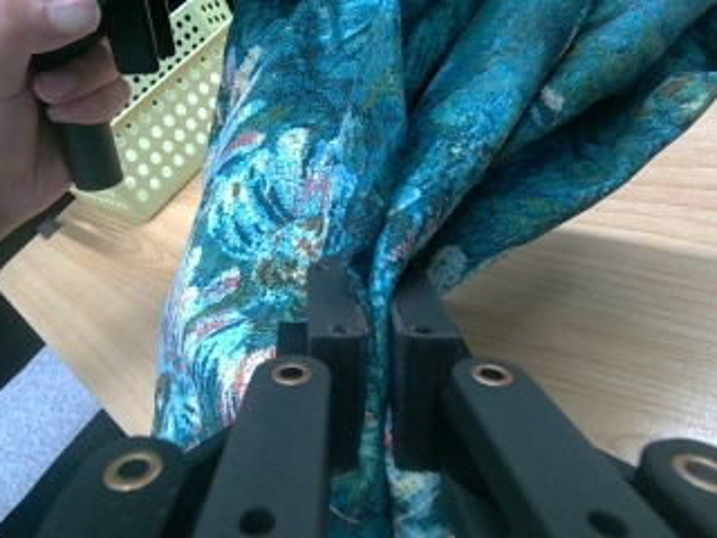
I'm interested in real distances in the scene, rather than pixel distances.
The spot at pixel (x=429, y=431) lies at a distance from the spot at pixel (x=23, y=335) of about 130.6 centimetres.
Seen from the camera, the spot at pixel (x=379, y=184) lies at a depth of 9.9 centimetres.
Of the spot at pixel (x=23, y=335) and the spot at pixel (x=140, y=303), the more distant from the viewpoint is the spot at pixel (x=23, y=335).
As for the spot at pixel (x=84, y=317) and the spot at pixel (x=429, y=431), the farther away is the spot at pixel (x=84, y=317).
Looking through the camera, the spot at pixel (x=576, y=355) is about 18.5 centimetres away.
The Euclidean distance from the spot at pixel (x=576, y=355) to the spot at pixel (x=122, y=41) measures 21.7 centimetres.
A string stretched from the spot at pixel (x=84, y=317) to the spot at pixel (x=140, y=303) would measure 5.8 centimetres.
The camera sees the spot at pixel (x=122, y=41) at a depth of 19.2 centimetres.
